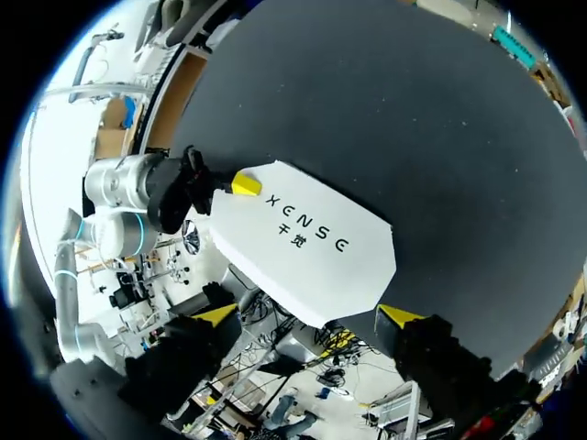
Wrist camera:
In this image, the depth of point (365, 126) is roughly 10 inches.
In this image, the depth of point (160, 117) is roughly 37 inches.
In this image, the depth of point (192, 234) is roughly 69 inches.
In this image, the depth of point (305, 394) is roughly 61 inches.
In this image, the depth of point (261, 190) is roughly 11 inches.
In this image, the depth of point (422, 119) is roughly 8 inches.
